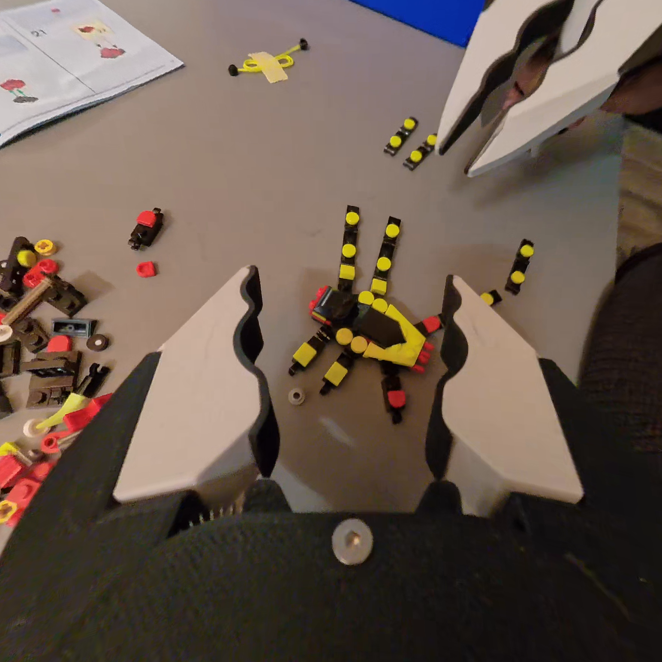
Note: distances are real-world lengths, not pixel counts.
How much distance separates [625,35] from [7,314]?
0.951ft

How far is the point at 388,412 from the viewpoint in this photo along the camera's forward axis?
175 mm

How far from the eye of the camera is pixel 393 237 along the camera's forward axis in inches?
8.02

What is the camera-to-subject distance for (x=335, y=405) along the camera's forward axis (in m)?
0.174

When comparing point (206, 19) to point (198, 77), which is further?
point (206, 19)

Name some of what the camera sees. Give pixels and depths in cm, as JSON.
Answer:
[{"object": "spider model", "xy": [370, 329], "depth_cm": 16.6}, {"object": "open instruction booklet", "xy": [54, 64], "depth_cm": 22.5}, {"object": "grey table", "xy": [223, 161], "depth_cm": 21.8}]

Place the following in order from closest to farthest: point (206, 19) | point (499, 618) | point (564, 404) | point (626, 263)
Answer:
point (499, 618), point (564, 404), point (626, 263), point (206, 19)

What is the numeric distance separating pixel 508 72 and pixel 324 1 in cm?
25.4

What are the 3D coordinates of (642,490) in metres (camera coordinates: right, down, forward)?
(0.055, 0.028, 0.058)

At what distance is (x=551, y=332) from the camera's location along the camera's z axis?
203 millimetres

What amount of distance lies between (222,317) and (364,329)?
0.077m

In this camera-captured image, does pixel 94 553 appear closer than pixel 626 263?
Yes

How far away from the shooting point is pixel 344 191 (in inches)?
8.76

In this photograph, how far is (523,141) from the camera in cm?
13.5

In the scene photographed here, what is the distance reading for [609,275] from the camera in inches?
8.84

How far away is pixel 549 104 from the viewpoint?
0.417 ft

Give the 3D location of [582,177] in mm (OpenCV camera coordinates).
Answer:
(208, -127, 258)
